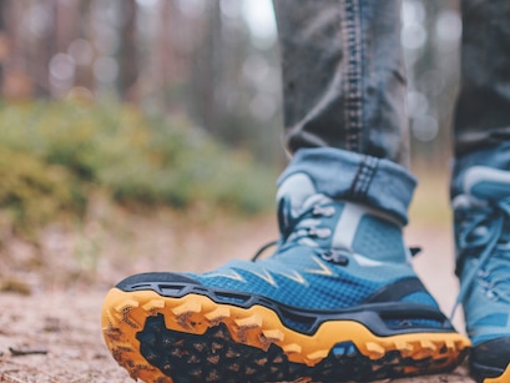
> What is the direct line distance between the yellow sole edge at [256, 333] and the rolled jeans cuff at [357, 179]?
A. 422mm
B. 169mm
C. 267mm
B
